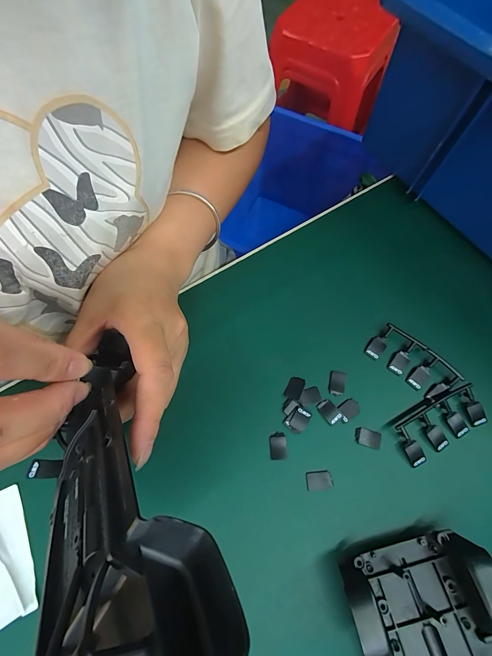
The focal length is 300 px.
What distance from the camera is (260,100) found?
0.774 ft

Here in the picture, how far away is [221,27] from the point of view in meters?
0.175

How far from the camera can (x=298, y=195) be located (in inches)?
40.20

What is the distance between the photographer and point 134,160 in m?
0.158

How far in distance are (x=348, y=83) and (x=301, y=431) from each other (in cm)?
97.3

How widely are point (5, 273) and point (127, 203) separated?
75mm

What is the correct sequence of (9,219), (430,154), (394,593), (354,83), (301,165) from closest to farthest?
(9,219) → (394,593) → (430,154) → (354,83) → (301,165)

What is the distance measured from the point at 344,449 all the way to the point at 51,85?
0.814 feet

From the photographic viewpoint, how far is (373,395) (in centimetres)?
21.1

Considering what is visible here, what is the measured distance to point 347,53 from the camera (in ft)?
2.496

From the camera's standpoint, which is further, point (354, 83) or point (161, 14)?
point (354, 83)

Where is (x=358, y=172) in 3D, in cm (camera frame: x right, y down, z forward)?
(33.7, -46.7, 89.6)

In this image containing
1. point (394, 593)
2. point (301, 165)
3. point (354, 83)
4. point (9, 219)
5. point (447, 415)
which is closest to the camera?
point (9, 219)

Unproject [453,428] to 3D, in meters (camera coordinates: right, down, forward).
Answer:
(0.141, 0.068, 0.202)

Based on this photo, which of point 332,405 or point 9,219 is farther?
point 332,405

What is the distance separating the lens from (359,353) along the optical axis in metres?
0.226

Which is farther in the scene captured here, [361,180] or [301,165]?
[301,165]

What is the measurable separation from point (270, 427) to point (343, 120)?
3.304 feet

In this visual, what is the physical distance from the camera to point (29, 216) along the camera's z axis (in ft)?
0.462

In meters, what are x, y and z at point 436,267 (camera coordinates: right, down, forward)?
(0.178, -0.056, 0.279)

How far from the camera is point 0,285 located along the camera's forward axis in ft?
0.522

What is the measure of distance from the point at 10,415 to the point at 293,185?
1.076 m

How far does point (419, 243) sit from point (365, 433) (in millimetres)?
192
